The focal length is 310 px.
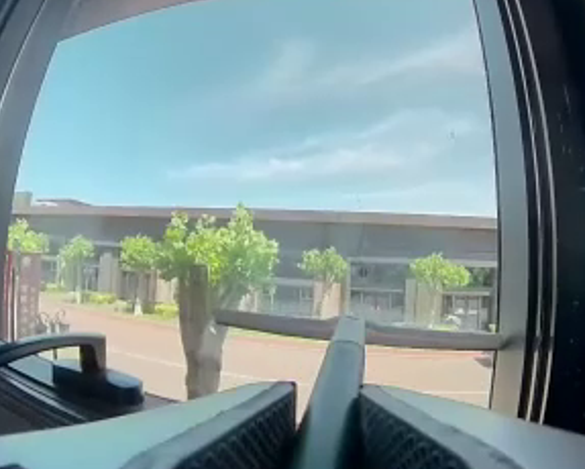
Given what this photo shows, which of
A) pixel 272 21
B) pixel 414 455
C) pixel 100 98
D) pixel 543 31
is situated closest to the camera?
pixel 414 455

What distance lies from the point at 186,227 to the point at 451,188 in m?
0.28

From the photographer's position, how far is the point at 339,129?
302 millimetres

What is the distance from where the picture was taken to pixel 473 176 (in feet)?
0.84

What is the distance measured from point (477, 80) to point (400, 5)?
0.443 ft

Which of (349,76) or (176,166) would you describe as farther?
(176,166)

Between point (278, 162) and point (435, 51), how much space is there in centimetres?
21.1

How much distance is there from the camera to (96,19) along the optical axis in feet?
1.42

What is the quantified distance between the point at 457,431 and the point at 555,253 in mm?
168

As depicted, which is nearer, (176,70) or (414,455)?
(414,455)

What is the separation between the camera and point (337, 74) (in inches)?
12.18

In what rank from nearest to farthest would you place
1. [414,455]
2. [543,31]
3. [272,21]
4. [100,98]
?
[414,455], [543,31], [272,21], [100,98]

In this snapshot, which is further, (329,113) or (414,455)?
(329,113)

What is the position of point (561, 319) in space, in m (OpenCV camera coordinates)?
(0.170, 0.055, 0.150)

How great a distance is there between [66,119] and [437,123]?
518mm

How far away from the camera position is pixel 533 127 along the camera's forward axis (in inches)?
7.19

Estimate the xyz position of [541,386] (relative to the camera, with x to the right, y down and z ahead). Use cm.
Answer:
(16.1, 10.2, 15.2)

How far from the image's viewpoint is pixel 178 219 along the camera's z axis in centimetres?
33.8

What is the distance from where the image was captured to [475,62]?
26.7 centimetres

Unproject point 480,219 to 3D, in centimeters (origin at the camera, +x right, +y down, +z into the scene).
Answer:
(16.9, -1.4, 24.9)

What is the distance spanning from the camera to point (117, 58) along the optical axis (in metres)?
0.40

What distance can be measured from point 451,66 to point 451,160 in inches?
4.33

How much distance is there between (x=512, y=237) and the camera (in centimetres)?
20.4
